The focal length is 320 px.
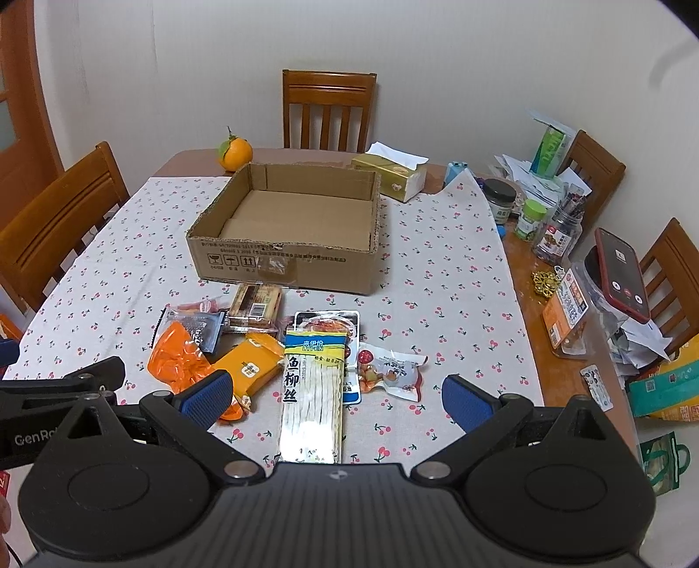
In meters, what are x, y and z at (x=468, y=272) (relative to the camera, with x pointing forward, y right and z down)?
(0.499, 0.212, -0.043)

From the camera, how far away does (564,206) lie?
46.0 cm

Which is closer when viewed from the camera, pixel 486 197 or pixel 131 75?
pixel 486 197

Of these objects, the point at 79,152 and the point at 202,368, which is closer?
the point at 202,368

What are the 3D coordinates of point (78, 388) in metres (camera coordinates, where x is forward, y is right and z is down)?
(0.102, -0.111, 0.038)

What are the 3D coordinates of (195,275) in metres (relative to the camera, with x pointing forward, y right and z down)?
(0.460, -0.216, -0.035)

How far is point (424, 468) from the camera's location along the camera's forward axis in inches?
2.23

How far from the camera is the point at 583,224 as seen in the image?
109.4 cm

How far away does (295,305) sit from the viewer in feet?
1.419

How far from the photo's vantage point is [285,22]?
96.4 cm

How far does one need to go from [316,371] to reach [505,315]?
0.296m

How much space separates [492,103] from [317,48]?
790 millimetres

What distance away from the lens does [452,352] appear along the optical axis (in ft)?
1.294

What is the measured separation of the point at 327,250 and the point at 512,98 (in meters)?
1.344

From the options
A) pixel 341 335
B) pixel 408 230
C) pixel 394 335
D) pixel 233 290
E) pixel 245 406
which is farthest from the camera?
pixel 408 230

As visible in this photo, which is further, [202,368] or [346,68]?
[346,68]

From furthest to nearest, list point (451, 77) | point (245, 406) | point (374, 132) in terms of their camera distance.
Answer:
point (374, 132), point (451, 77), point (245, 406)

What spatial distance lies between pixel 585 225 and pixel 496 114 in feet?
2.070

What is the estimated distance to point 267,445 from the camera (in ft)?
1.001

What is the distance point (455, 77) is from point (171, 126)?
4.495 ft

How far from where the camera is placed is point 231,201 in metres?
0.527

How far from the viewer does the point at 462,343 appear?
405mm

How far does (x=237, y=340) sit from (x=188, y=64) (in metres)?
1.445
